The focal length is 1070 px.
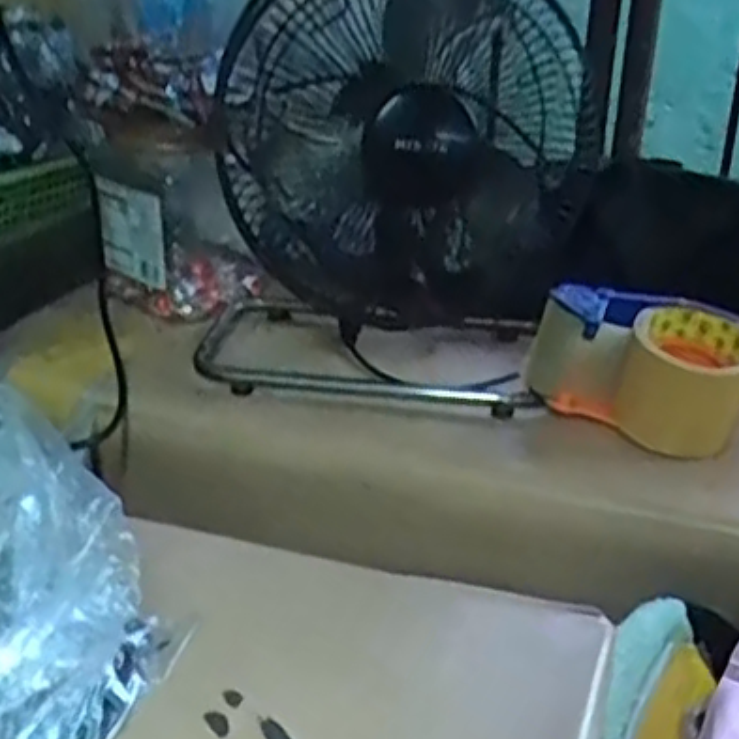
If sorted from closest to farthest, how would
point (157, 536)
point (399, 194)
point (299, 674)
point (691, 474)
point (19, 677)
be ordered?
point (19, 677), point (299, 674), point (157, 536), point (691, 474), point (399, 194)

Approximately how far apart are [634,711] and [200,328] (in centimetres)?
50.2

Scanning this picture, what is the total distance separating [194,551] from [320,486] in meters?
0.18

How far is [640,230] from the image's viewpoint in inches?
37.15

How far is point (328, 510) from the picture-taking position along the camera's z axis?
797 millimetres

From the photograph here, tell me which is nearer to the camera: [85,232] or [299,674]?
[299,674]

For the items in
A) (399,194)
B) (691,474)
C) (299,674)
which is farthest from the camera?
(399,194)

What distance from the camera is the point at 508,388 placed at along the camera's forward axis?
819mm

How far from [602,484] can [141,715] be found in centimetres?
36.8

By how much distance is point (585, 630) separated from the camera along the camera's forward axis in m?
0.56

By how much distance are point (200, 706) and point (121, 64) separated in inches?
21.40

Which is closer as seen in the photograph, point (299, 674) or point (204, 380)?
point (299, 674)

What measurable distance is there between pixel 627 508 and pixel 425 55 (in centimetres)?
34.3

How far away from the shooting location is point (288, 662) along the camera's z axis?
1.720 ft

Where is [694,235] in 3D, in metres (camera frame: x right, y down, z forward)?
(0.285, -0.117, 0.931)

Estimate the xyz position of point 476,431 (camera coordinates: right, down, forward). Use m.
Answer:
(0.080, 0.046, 0.795)

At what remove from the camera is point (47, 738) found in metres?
0.46

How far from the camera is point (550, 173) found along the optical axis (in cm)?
85.2

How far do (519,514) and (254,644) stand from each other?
0.883 ft

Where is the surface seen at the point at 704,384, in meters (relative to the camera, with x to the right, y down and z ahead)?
(0.231, 0.010, 0.729)

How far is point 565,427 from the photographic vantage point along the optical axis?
79.8cm

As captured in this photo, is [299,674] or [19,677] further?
[299,674]

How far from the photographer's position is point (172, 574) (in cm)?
58.9
